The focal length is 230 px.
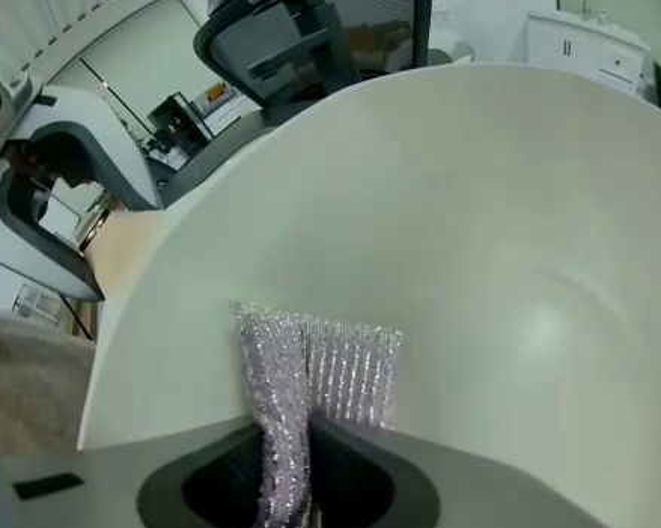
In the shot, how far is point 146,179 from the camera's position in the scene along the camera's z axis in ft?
0.334

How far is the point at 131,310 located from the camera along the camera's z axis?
0.068 meters

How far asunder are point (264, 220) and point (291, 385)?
0.078m

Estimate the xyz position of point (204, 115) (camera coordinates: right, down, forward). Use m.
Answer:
(-2.110, -2.736, 3.399)

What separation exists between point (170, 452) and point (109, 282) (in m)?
0.082

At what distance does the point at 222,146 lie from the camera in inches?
19.93

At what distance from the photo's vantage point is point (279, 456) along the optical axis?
0.076 meters

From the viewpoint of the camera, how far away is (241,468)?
0.060 metres

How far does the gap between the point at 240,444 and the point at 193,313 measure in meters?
0.057

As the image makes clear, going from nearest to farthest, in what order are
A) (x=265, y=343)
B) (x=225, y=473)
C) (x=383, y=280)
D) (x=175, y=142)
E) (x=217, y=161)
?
1. (x=225, y=473)
2. (x=265, y=343)
3. (x=383, y=280)
4. (x=217, y=161)
5. (x=175, y=142)

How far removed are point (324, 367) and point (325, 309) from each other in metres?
0.031

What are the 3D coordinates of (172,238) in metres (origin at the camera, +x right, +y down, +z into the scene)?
(-0.065, -0.013, 0.083)

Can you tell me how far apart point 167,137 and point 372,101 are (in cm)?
433.3

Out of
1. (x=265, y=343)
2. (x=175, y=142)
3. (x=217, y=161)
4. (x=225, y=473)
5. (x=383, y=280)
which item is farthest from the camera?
(x=175, y=142)

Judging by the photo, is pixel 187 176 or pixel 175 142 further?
pixel 175 142

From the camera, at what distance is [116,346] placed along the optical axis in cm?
5.9

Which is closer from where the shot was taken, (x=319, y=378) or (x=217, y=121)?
(x=319, y=378)

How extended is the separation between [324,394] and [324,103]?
0.455ft

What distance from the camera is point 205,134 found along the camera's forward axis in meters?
3.327

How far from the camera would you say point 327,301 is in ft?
0.399

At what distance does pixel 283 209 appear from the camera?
0.349 ft

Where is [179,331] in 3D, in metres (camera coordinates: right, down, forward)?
(-0.062, 0.026, 0.078)

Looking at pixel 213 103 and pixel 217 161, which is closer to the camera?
pixel 217 161
